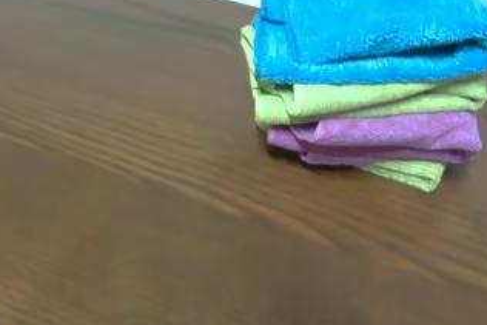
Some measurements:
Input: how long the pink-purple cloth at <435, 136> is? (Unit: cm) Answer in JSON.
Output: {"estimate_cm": 15.1}
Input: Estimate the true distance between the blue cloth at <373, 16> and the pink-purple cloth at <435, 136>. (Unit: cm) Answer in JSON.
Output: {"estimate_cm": 9.3}
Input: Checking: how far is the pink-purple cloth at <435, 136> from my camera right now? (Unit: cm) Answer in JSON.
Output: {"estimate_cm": 34.7}
